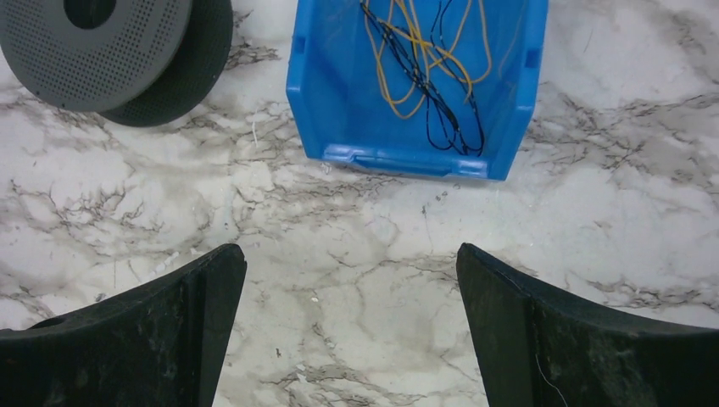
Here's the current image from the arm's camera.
What's the lateral misalignment of the black perforated spool located at <91, 65> relative to the jaws in centimeters? Answer: Should be 22.8 centimetres left.
Estimate the distance between the camera and the blue bin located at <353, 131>. In centimeters, please. Answer: Roughly 33.7 centimetres from the viewpoint.
What's the camera's distance to the black perforated spool located at <91, 65> in centimeters? Answer: 31.4 centimetres, roughly.
